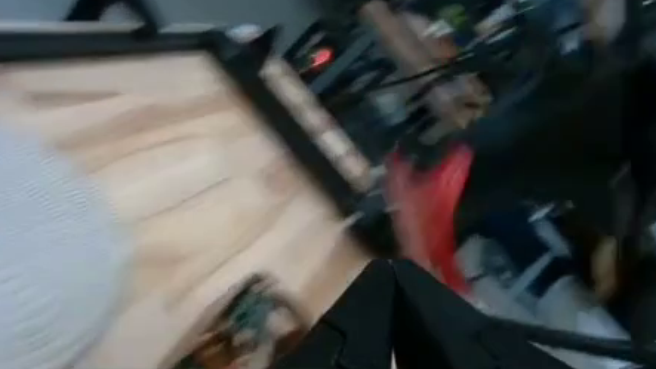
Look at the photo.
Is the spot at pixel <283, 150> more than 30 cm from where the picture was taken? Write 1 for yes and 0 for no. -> 1
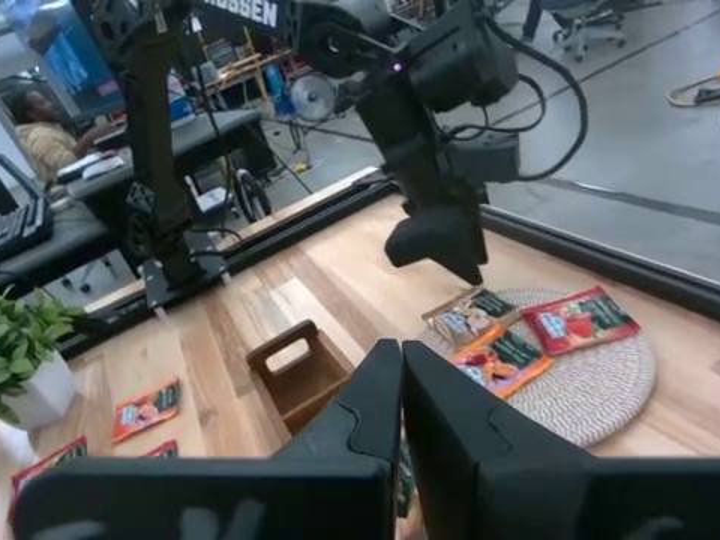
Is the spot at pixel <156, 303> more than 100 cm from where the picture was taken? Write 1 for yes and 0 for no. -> 0
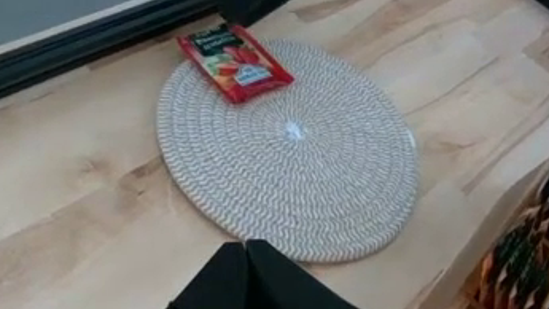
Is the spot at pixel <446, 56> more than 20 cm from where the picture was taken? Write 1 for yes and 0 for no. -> 1
